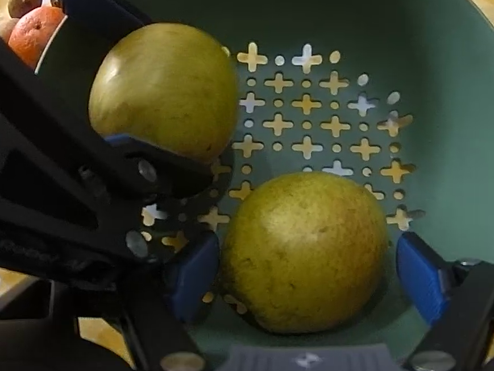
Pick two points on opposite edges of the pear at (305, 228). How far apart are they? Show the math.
Real size ~ 5.3 cm
Endpoints: (305, 172), (305, 333)
Apparent size = 333 - 172 = 161 px
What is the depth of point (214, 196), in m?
0.204
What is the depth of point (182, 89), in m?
0.145
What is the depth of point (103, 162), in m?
0.097
